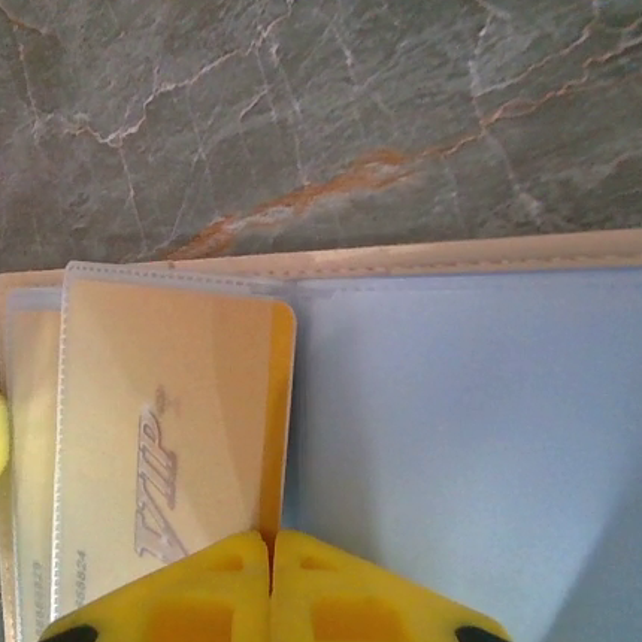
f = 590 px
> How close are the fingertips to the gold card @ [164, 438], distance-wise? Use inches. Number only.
1.1
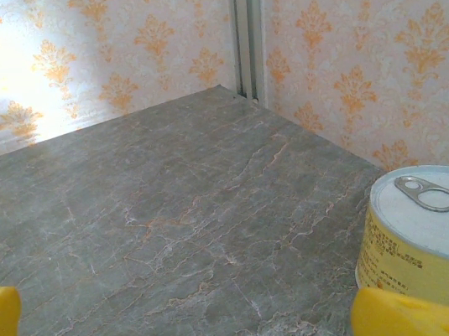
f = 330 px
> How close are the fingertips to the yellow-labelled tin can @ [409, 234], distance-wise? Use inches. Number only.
4.8
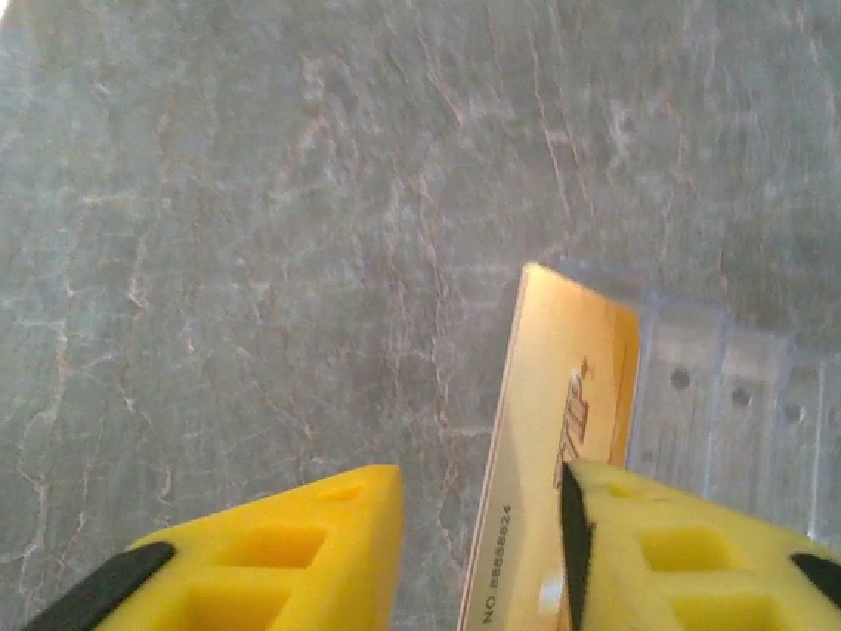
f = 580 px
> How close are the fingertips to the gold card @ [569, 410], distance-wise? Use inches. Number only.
2.4
